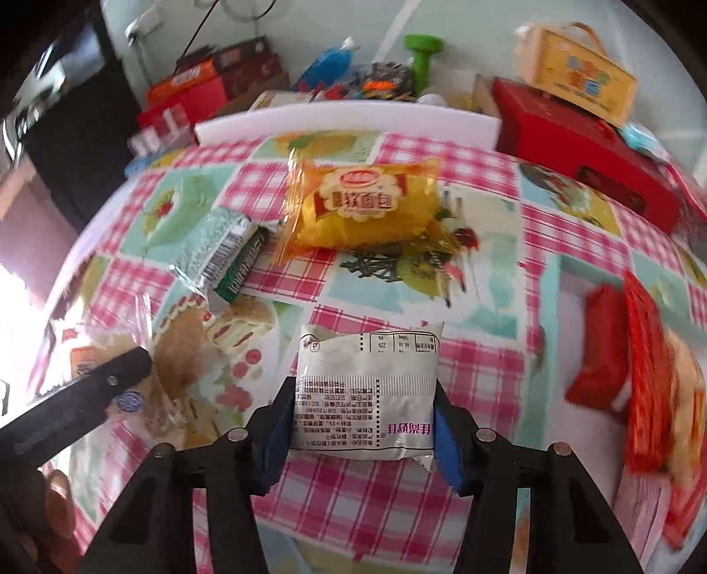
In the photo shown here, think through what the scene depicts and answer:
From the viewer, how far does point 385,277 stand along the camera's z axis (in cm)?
16.3

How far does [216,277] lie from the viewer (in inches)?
5.69

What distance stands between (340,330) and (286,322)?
3.3 cm

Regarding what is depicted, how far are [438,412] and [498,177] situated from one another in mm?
201

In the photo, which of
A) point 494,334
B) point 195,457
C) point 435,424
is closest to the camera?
point 195,457

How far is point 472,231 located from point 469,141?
0.139m

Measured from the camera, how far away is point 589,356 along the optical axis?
11.3 cm

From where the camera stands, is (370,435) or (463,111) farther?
(463,111)

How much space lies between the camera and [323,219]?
14.0cm

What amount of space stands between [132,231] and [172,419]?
21.9cm

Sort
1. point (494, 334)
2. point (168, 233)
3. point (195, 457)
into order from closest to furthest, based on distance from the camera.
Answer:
point (195, 457)
point (494, 334)
point (168, 233)

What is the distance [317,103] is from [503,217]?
0.766 feet

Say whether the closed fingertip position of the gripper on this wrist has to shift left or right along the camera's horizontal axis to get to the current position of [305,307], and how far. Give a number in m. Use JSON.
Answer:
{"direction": "left", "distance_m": 0.032}

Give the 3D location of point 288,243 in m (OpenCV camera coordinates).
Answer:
(-0.041, -0.040, 0.153)

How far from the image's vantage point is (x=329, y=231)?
0.476ft

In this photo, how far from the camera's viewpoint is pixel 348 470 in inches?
4.51

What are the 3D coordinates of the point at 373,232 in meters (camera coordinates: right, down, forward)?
(0.008, -0.044, 0.146)

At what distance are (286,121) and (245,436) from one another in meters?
0.327

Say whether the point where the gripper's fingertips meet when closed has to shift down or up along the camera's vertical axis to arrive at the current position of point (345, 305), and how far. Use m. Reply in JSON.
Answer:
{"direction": "up", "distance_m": 0.040}

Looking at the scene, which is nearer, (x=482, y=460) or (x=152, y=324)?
(x=482, y=460)

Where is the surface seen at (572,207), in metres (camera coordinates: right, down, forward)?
(0.190, -0.093, 0.172)

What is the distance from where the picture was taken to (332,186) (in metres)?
0.131

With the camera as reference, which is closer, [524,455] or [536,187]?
[524,455]

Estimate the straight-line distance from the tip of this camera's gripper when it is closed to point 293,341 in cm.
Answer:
4.6

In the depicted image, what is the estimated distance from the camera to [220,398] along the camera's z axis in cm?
13.4

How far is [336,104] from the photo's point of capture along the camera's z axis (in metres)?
0.233

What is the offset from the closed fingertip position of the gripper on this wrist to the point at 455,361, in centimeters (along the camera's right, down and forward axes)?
(5.0, -1.0, 0.7)
